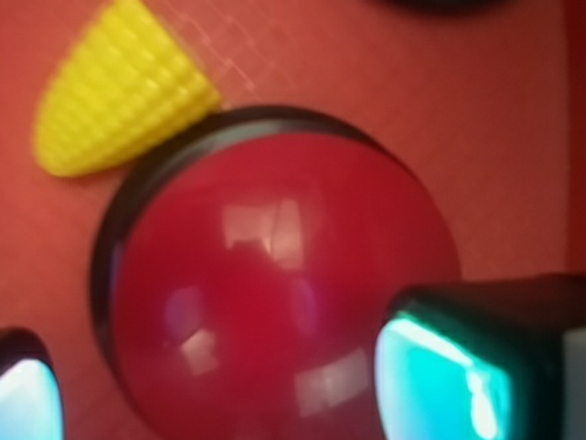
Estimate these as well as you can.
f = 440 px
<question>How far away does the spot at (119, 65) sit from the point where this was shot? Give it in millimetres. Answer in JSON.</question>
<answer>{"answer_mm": 78}</answer>
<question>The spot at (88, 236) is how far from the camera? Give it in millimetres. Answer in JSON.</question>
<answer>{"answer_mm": 103}</answer>
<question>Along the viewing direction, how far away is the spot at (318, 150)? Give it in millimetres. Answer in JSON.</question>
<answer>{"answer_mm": 84}</answer>
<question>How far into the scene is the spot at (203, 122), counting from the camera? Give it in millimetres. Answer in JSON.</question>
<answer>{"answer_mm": 93}</answer>
